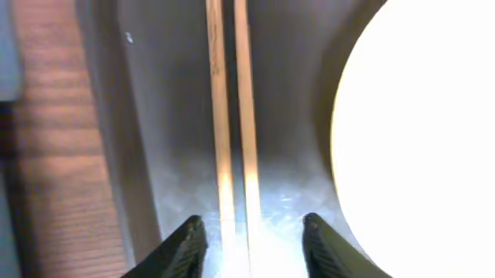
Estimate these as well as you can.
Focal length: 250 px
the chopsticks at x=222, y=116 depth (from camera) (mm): 136
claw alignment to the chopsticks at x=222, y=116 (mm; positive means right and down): [-14, -24]
